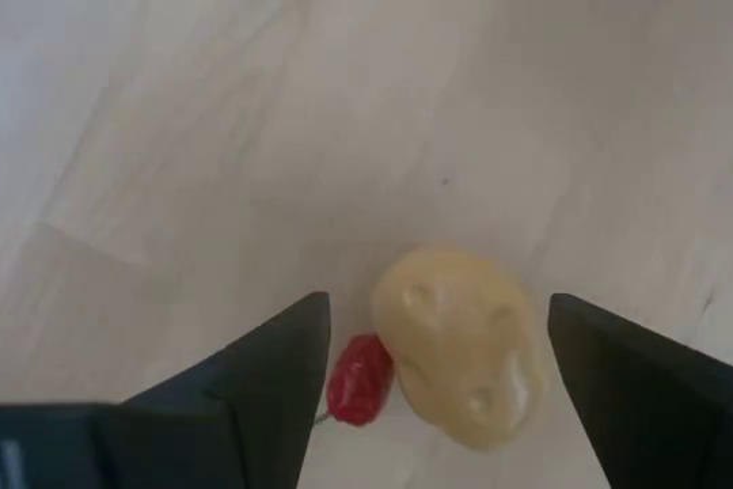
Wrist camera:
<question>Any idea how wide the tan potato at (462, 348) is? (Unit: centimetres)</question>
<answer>4.3cm</answer>
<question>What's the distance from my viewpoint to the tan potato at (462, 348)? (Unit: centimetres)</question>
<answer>11.2cm</answer>
